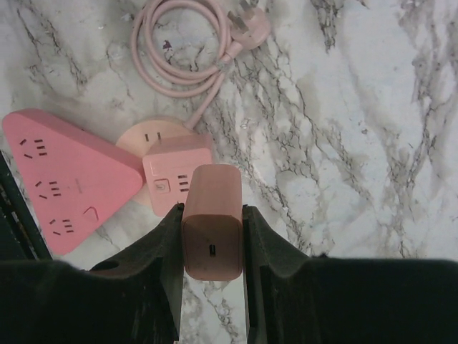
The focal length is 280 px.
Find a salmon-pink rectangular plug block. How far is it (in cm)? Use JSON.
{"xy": [212, 237], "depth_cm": 12.0}
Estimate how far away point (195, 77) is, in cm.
29.0
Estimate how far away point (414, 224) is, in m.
0.386
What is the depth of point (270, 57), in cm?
29.9
